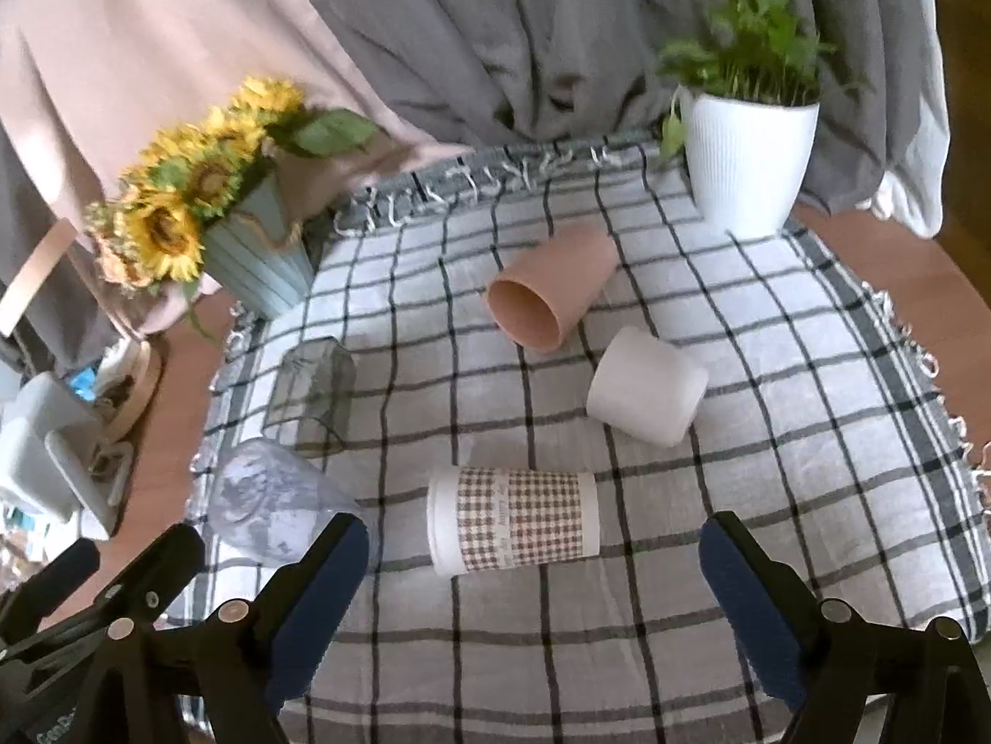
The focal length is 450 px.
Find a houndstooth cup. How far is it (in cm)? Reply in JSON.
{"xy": [514, 521], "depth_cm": 23.6}
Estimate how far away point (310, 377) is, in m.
0.35
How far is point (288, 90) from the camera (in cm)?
34.1
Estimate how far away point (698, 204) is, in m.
0.44
